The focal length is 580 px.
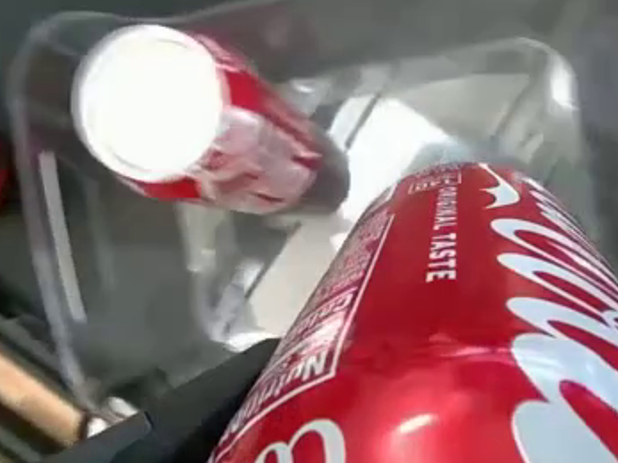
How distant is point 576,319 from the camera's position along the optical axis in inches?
2.56

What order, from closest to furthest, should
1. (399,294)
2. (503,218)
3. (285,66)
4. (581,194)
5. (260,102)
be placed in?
1. (399,294)
2. (503,218)
3. (260,102)
4. (581,194)
5. (285,66)

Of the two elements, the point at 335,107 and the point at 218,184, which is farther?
the point at 335,107

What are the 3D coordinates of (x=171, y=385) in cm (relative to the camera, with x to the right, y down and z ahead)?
(-7.5, 8.7, 33.4)

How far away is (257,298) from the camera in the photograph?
0.338 metres

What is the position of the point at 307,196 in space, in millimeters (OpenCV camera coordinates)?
(0, -19, 332)

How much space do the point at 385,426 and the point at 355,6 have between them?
0.312 meters

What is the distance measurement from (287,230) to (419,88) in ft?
0.358

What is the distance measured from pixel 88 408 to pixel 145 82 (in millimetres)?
199

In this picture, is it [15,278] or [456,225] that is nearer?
[456,225]

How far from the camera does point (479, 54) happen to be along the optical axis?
0.314 m

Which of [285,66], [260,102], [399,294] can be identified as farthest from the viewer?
[285,66]

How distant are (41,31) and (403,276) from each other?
35.6cm

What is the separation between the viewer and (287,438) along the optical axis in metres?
0.061

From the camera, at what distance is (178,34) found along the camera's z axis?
0.210 m

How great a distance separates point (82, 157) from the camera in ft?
1.194

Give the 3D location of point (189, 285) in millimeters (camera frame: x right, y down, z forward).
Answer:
(-67, 32, 347)

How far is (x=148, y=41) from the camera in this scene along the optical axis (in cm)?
21.1

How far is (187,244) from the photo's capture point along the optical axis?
348mm

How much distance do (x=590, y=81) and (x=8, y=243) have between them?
1.146 feet

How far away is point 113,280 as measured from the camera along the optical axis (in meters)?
0.357

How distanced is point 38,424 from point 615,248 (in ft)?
1.121
